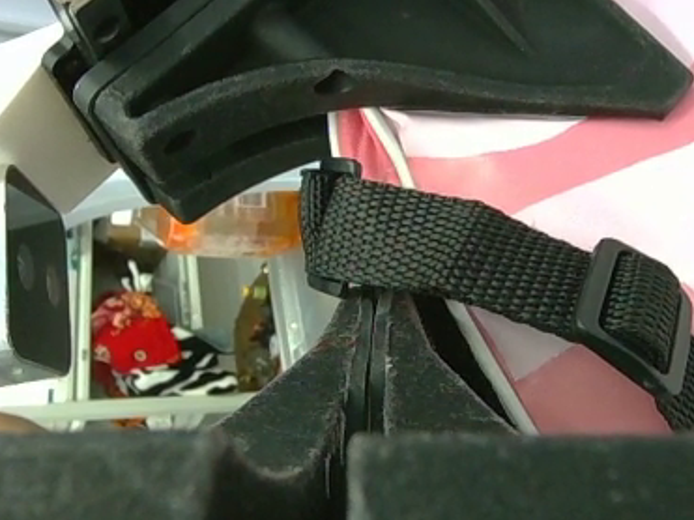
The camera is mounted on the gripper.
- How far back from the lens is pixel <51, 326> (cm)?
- 16.9 centimeters.
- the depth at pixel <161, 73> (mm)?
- 137 millimeters.
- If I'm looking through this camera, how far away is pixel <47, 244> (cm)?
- 17.0 centimeters.
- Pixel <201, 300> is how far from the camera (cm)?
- 216.1 centimeters.
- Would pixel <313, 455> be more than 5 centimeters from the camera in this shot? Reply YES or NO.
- YES.
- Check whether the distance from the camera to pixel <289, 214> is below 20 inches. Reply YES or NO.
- NO.
